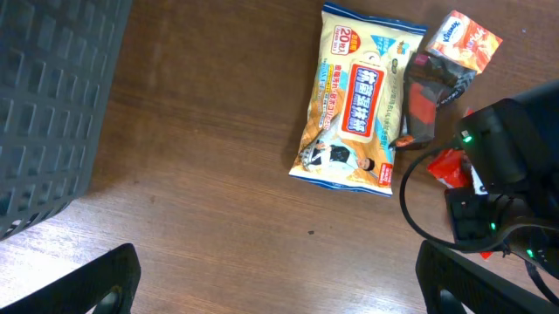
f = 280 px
### Were this image turned on its side counterclockwise, would the dark small packet at (x=438, y=79) be shown below or above the yellow pack? Format: JSON
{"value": "above"}

### Suppose the robot wants the small orange packet at (x=463, y=43) to leave its view as fast as possible. Should it rotate the camera left or right? Format: JSON
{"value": "left"}

### On which side should I place a label so it sits over the small orange packet at (x=463, y=43), left or right? Format: JSON
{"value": "right"}

### Were the wrist camera rolled upside down about its lens axis, would the yellow pack show up to the left or right of the dark small packet at (x=438, y=79)? Format: JSON
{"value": "right"}

